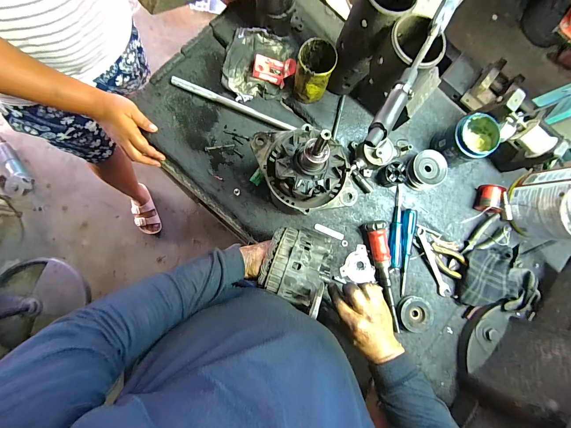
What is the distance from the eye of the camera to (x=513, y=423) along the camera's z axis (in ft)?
1.52

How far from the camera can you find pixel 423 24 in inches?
16.77

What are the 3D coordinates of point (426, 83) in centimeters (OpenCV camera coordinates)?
(29.5, -27.4, 55.0)

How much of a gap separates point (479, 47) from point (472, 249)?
1.85 m

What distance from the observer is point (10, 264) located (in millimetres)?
1219

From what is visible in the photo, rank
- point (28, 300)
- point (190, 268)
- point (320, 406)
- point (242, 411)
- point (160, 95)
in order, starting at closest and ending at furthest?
point (242, 411) < point (320, 406) < point (190, 268) < point (160, 95) < point (28, 300)

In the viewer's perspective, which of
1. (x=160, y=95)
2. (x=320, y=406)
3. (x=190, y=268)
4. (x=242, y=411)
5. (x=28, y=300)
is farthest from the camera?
(x=28, y=300)

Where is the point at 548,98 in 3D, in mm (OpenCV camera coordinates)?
(1468, -645, 1467)

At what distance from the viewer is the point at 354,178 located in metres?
0.60

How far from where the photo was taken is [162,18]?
151.5cm

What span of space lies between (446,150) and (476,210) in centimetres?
17.0

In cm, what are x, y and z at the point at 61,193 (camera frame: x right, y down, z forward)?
(-109.4, -10.2, 128.7)

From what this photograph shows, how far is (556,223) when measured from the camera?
1.797 feet

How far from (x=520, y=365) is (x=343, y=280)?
0.36m

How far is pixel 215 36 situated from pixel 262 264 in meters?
0.53

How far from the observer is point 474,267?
0.58 metres

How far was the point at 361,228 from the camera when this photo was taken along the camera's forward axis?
603 millimetres

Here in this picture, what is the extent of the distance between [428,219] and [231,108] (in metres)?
0.53

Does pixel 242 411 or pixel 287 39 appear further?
pixel 287 39

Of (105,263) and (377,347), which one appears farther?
(105,263)

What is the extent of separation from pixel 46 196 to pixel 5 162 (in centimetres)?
21.0

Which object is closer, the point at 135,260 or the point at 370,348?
the point at 370,348

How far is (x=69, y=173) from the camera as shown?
4.260 ft
